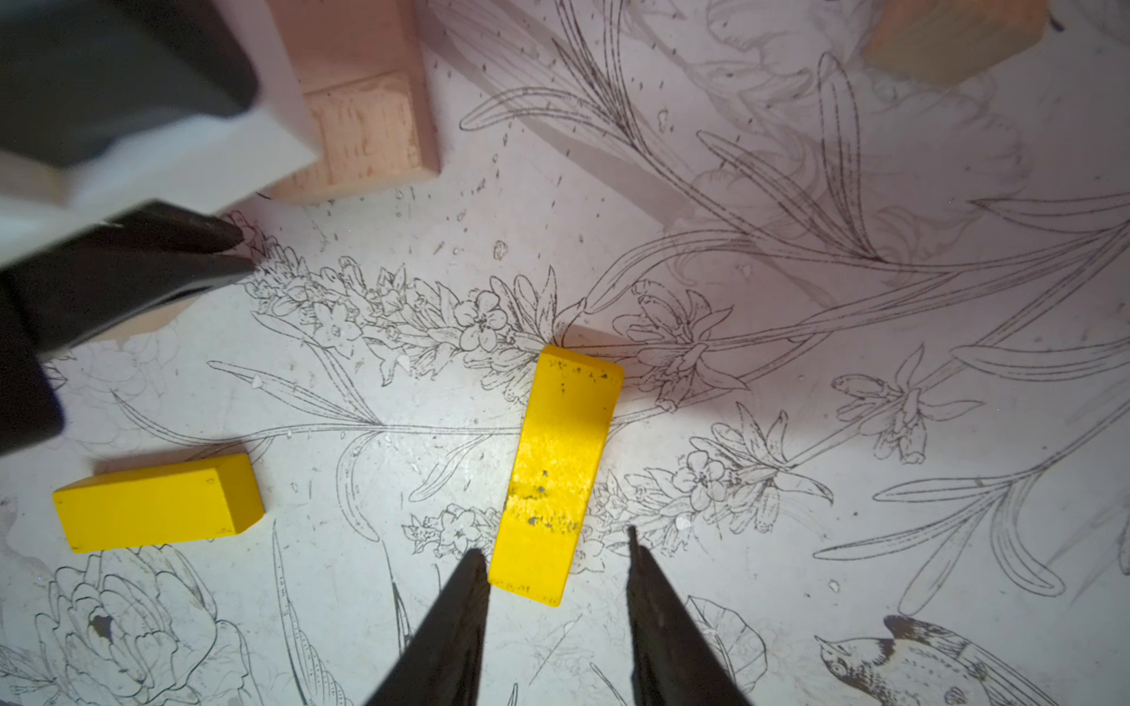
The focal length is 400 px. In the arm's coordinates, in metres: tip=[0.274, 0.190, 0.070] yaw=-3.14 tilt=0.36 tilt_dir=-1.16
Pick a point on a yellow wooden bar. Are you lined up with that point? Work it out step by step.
Yellow wooden bar: pixel (557, 464)
Going straight down, the gripper lands at: (579, 477)
Error right in the picture ≈ -0.008 m
Error up in the picture ≈ 0.004 m
Picture right, in the arm's axes = (cos(yaw), sin(yaw)) = (cos(-3.14), sin(-3.14)) = (-1.000, -0.002)
Picture up, in the arm's axes = (-sin(yaw), cos(yaw)) = (0.002, -1.000)
Move = error right × picture right + error up × picture up = -0.008 × (-1.000, -0.002) + 0.004 × (0.002, -1.000) = (0.008, -0.004) m
Goal = tip + move = (0.274, 0.190) + (0.008, -0.004) = (0.282, 0.186) m
Distance to move = √(0.008² + (-0.004)²) = 0.009 m
Lined up (within 0.02 m)? 0.009 < 0.02, so yes
